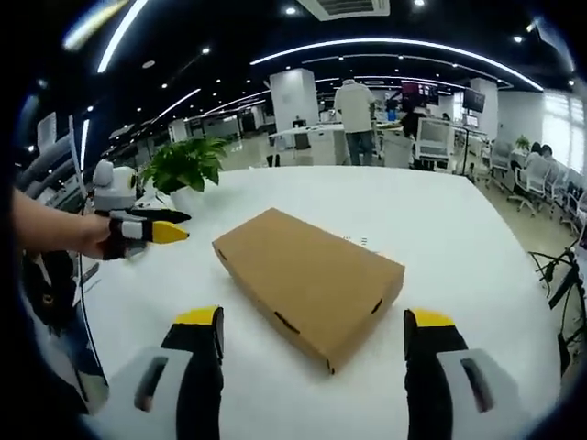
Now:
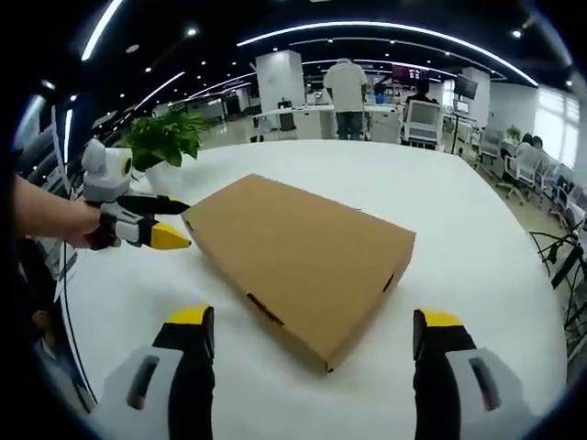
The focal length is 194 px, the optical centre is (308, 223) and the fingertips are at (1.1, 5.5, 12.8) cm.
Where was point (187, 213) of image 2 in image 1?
[218, 241]
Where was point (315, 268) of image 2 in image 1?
[322, 292]
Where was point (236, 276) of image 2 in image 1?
[262, 297]
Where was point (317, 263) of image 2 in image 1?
[323, 289]
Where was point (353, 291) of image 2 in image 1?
[349, 310]
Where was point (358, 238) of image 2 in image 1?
[355, 270]
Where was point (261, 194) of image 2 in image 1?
[279, 228]
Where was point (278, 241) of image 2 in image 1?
[294, 271]
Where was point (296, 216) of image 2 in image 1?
[308, 251]
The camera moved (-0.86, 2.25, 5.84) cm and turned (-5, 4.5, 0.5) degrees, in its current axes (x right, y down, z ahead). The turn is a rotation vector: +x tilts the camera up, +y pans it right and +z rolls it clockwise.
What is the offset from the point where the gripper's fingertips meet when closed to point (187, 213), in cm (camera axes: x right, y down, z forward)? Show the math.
In image 1: (218, 241)
Lens distortion: too large to triangulate
Depth by eye ≈ 25.6 cm
Right of the camera ≈ -18.6 cm
Down from the camera ≈ -1.6 cm
From the fingertips = (right, down, depth) - fingertips = (-18.6, -1.6, 25.6) - (1.1, 5.5, 12.8) = (-19.7, -7.1, 12.8) cm
Between the fingers? no
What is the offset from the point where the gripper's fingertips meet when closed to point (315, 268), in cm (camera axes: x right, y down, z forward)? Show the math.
In image 1: (322, 292)
Lens distortion: small
Without the rotation = (322, 292) rotated by (5, -4.5, -0.5) degrees = (307, 273)
Shift in x = 307 - 315 = -8 px, too small to triangulate
Depth by eye ≈ 15.7 cm
Right of the camera = (x - centre x) × depth / focal length = (315 - 308) × 15.7 / 194 = 0.6 cm
Down from the camera = (y - centre y) × depth / focal length = (268 - 223) × 15.7 / 194 = 3.6 cm
From the fingertips = (right, down, depth) - fingertips = (0.6, 3.6, 15.7) - (1.1, 5.5, 12.8) = (-0.5, -1.9, 2.9) cm
Between the fingers? no
